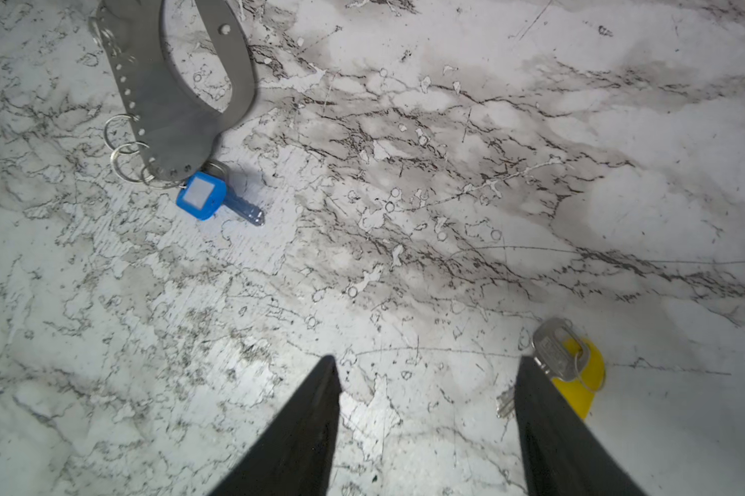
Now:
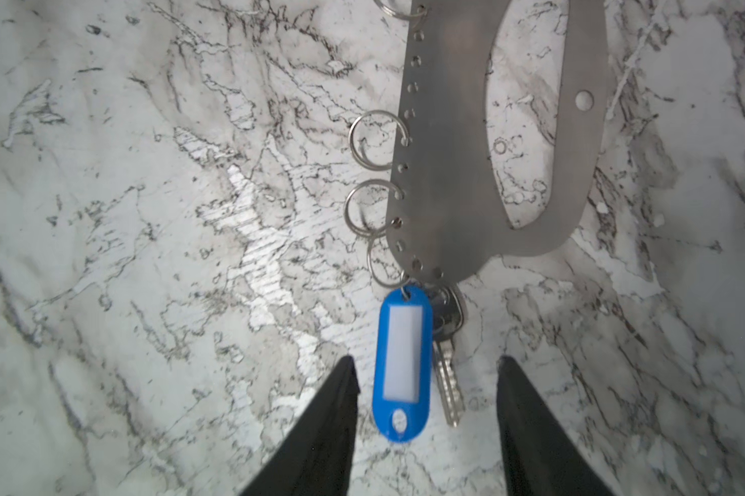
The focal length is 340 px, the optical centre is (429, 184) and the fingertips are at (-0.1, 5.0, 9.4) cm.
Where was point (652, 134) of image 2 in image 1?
[269, 8]
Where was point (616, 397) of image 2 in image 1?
[336, 141]
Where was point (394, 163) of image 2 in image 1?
[135, 132]
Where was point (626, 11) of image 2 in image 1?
out of view
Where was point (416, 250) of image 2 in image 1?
[170, 166]
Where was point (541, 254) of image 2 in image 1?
[249, 110]
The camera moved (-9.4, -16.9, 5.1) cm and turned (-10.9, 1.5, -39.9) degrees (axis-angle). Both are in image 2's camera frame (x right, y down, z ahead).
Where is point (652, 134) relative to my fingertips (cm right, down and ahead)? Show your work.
In image 1: (269, 8)
Lens distortion: small
With the camera's turn undone = (269, 8) rotated by (10.9, -1.5, 39.9) degrees = (433, -162)
Disparity in y = -162 − 134 = -296 px
Pixels from centre = -162 − 184 = -346 px
Depth = (focal length × move down − pixels from centre × move ahead) ÷ disparity = (340 × (-16.9) − (-346) × 5.1) ÷ (-296) = (-5746 − (-1764.6)) ÷ (-296) = -3981.4 ÷ (-296) = 13.5 cm
Right of the camera = (x − centre x) × depth ÷ focal length = (652 − 429) × 13.5 ÷ 340 = 8.9 cm
Down from the camera = (y − centre y) × depth ÷ focal length = (134 − 184) × 13.5 ÷ 340 = -2.0 cm
Offset = (right, down, depth) − fingertips = (8.9, -2.0, 13.5) − (-0.1, 5.0, 9.4) = (9.0, -7.0, 4.1) cm
Between the fingers? no
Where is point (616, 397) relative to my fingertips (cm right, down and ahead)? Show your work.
In image 1: (336, 141)
Lens distortion: small
With the camera's turn undone = (336, 141) rotated by (10.9, -1.5, 39.9) degrees = (397, 20)
Disparity in y = 20 − 397 = -377 px
Pixels from centre = 20 − 184 = -164 px
Depth = (focal length × move down − pixels from centre × move ahead) ÷ disparity = (340 × (-16.9) − (-164) × 5.1) ÷ (-377) = (-5746 − (-836.4)) ÷ (-377) = -4909.6 ÷ (-377) = 13.0 cm
Right of the camera ≈ 7.2 cm
Down from the camera ≈ 7.7 cm
Offset = (right, down, depth) − fingertips = (7.2, 7.7, 13.0) − (-0.1, 5.0, 9.4) = (7.3, 2.7, 3.6) cm
Between the fingers? no
